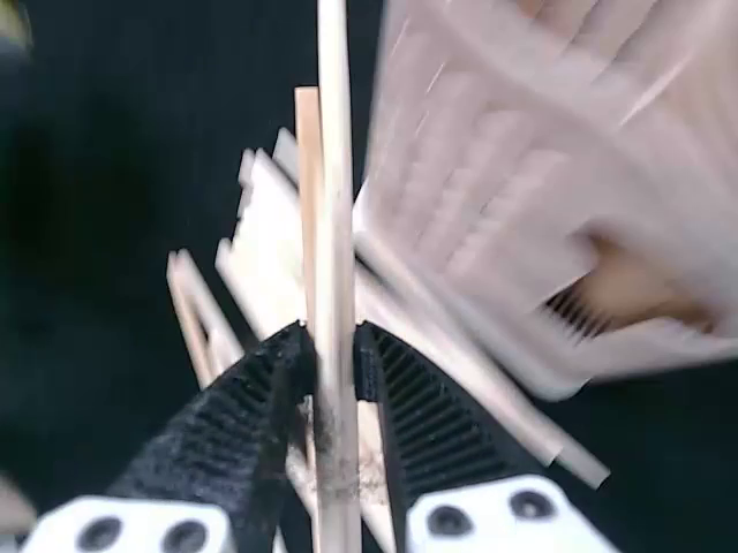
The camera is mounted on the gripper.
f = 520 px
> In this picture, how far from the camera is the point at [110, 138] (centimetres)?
26.4 cm
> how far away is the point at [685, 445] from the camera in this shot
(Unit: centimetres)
24.4 cm
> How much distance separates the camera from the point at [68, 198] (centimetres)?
25.4 cm
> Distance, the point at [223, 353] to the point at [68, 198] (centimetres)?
10.8 cm
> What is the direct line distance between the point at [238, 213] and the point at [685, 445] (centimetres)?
23.9 cm
